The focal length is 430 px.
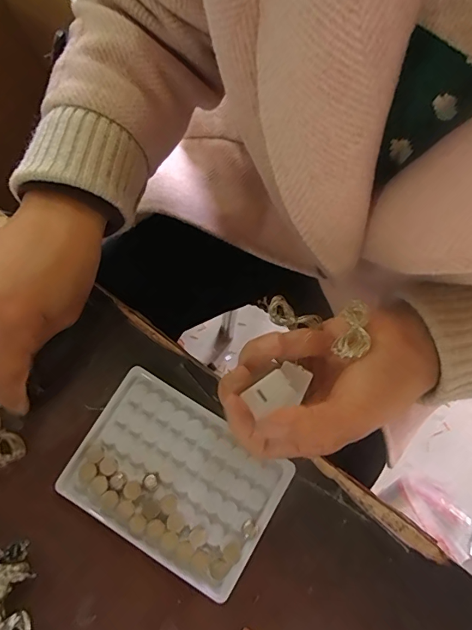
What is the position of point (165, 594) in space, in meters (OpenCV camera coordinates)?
(-0.044, 0.176, 0.281)

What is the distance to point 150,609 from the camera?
0.915 ft

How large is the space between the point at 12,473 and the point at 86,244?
0.163m

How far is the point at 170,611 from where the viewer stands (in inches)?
10.93

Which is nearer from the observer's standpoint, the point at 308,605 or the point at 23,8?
the point at 308,605

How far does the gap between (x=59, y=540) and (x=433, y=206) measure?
1.000ft

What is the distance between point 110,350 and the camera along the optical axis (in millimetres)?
314

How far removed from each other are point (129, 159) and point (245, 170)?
17.6 centimetres

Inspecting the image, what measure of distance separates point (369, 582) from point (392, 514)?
44mm

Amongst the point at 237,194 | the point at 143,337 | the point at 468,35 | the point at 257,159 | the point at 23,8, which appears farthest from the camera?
the point at 23,8

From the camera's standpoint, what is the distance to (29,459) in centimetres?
29.9

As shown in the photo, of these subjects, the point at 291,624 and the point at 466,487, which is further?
the point at 466,487

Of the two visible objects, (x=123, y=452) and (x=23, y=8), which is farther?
(x=23, y=8)

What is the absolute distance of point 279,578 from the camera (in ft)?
0.930

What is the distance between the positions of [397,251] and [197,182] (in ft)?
0.856

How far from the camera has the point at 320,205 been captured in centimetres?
23.2

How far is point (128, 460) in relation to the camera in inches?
11.61

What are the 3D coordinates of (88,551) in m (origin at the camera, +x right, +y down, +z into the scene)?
(-0.097, 0.154, 0.291)

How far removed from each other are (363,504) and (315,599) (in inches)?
2.56

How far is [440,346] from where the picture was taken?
0.250 m

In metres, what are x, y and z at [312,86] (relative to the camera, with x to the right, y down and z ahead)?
(0.035, -0.105, 0.193)

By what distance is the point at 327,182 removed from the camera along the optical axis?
0.725ft

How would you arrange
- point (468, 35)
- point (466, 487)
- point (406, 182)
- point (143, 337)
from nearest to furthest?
point (468, 35)
point (406, 182)
point (143, 337)
point (466, 487)
